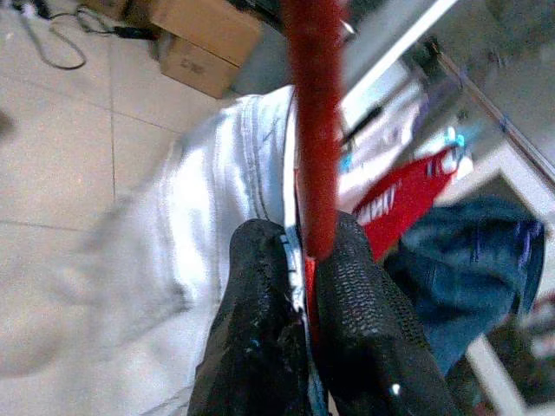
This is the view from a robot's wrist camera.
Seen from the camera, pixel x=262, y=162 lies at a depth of 111 mm.
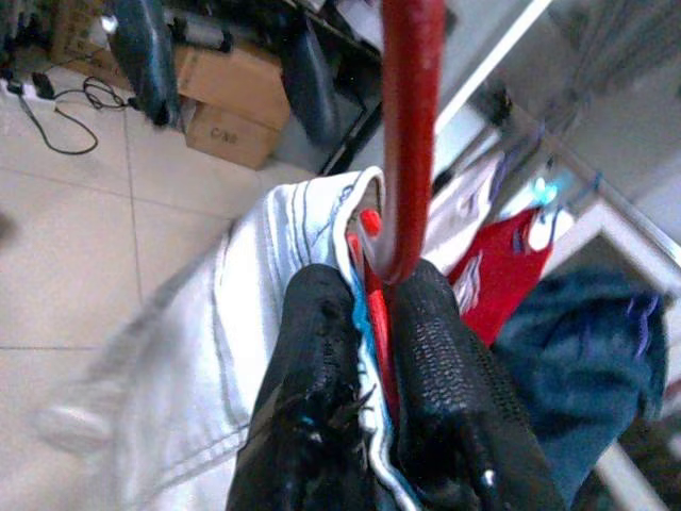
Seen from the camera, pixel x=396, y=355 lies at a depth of 65 mm.
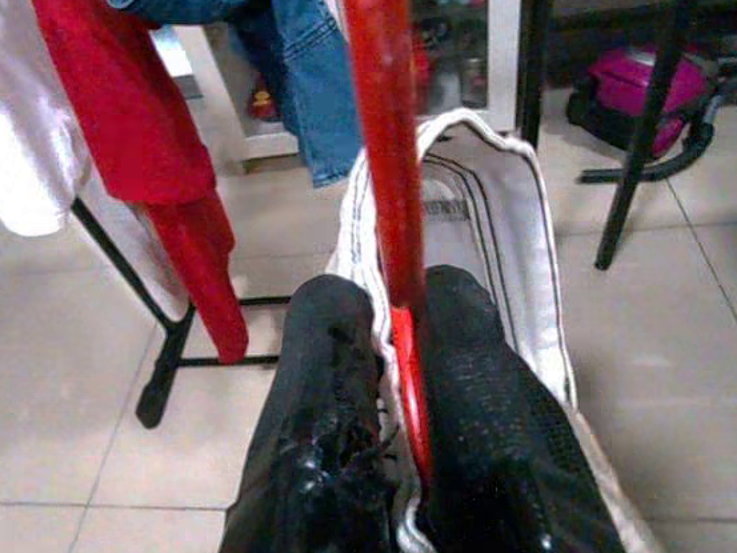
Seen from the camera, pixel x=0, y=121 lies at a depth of 489 mm.
